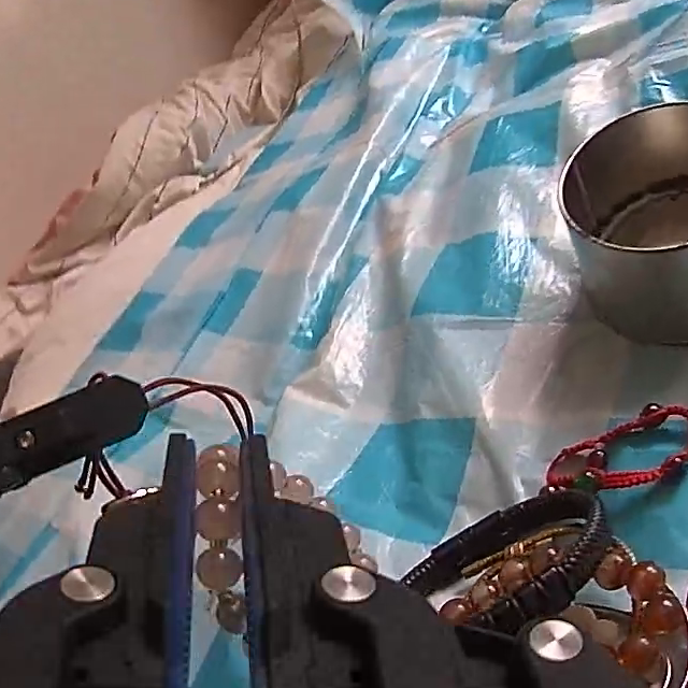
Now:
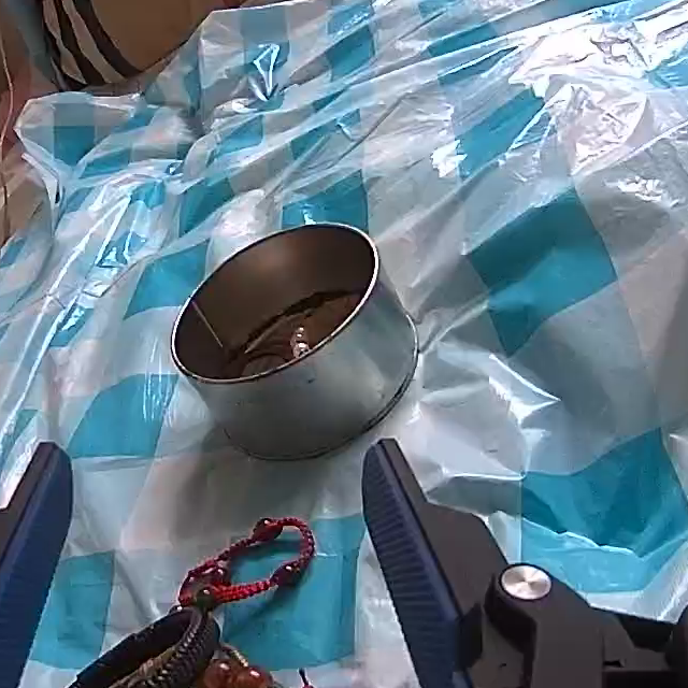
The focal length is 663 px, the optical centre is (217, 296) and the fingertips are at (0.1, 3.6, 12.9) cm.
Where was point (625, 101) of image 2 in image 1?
out of view
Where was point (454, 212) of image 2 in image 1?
out of view
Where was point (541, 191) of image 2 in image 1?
out of view
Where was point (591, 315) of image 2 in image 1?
out of view
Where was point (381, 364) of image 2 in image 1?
out of view
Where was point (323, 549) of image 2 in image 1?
out of view
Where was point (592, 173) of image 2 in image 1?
out of view
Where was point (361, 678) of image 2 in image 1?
out of view
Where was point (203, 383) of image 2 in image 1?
[596, 247]
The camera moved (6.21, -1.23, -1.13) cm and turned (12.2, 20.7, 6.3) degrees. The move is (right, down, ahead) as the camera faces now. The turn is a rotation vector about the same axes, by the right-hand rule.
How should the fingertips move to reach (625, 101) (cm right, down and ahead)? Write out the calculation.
Match in image 1: out of view, so can't triangulate
Estimated depth ≈ 25.1 cm
Right of the camera ≈ 18.5 cm
Down from the camera ≈ -8.9 cm
Offset = (right, down, depth) − fingertips = (18.5, -8.9, 25.1) − (0.1, 3.6, 12.9) = (18.4, -12.5, 12.2) cm
Between the fingers? no
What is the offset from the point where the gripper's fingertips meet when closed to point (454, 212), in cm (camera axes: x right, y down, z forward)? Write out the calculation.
Match in image 1: out of view, so can't triangulate
Estimated depth ≈ 29.4 cm
Right of the camera ≈ 11.0 cm
Down from the camera ≈ -3.9 cm
Offset = (right, down, depth) − fingertips = (11.0, -3.9, 29.4) − (0.1, 3.6, 12.9) = (10.9, -7.5, 16.5) cm
Between the fingers? no
